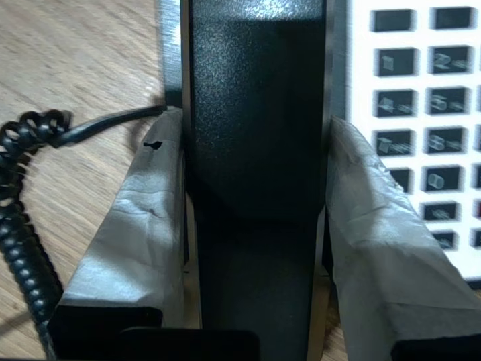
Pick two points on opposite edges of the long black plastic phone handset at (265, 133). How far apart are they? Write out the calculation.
Actual span ≈ 3.8 cm
Opposite edges: (185, 133), (321, 134)
Apparent span = √((321 − 185)² + (134 − 133)²) = 136 px
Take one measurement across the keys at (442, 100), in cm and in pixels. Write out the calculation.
Actual span ≈ 1.4 cm
Opposite edges: (429, 100), (465, 100)
Apparent span = 465 − 429 = 36 px
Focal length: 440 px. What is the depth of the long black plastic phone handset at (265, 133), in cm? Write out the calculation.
Distance = focal length × actual span ÷ apparent span = 440 × 3.8 ÷ 136 = 12.3 cm
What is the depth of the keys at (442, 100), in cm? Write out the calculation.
Distance = focal length × actual span ÷ apparent span = 440 × 1.4 ÷ 36 = 17.1 cm
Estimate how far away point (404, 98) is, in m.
0.170
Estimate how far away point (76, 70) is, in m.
0.206
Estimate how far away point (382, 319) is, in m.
0.076
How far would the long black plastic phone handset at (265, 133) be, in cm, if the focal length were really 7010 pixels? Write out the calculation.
Distance = focal length × actual span ÷ apparent span = 7010 × 3.8 ÷ 136 = 195.9 cm
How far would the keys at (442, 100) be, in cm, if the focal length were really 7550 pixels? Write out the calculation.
Distance = focal length × actual span ÷ apparent span = 7550 × 1.4 ÷ 36 = 293.6 cm
